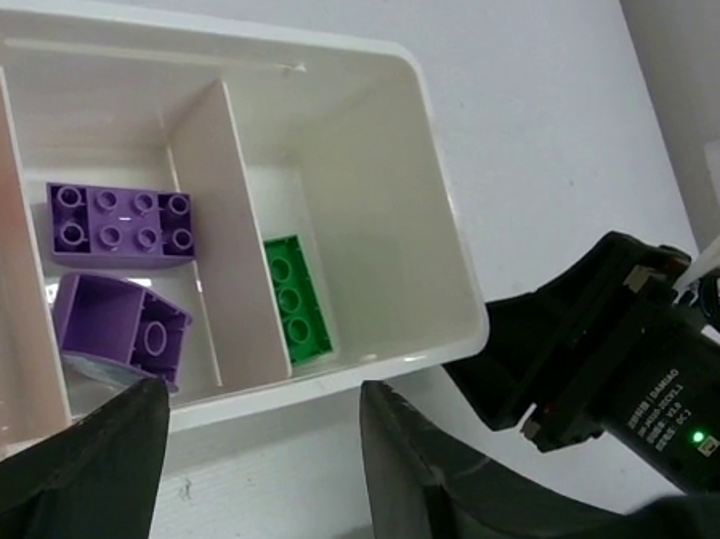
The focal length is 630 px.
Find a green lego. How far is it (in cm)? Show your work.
Position in the image: (302, 300)
Endpoints: (282, 237), (313, 359)
Span in pixels = sqrt((313 - 282)^2 + (359 - 237)^2) = 126 px
True span ≈ 6.4 cm
Distance from the camera = focal length * true span / span in pixels = 630 * 6.4 / 126 = 32.0 cm
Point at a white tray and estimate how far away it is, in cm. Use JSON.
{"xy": [414, 108], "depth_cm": 28.2}
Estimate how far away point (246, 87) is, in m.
0.26
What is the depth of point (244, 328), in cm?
26.5
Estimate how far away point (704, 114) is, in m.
0.61
